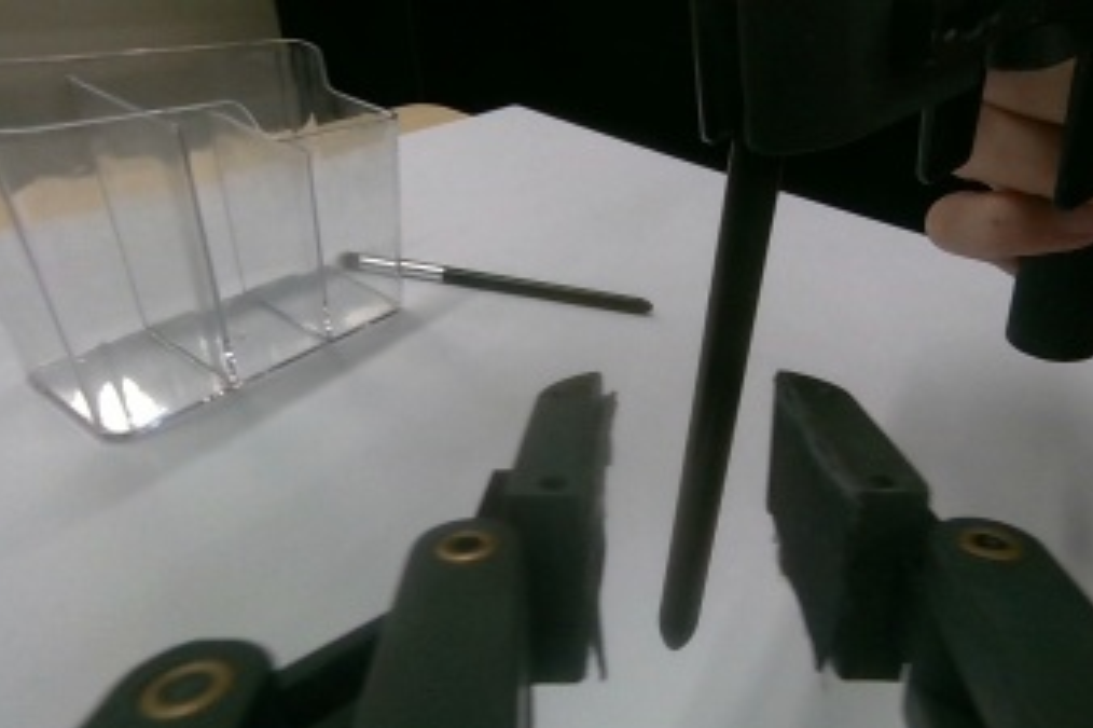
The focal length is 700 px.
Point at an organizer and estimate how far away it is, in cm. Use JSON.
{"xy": [166, 179], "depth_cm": 20.1}
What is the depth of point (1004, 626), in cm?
6.0
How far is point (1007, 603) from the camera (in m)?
0.063
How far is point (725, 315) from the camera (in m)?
0.084
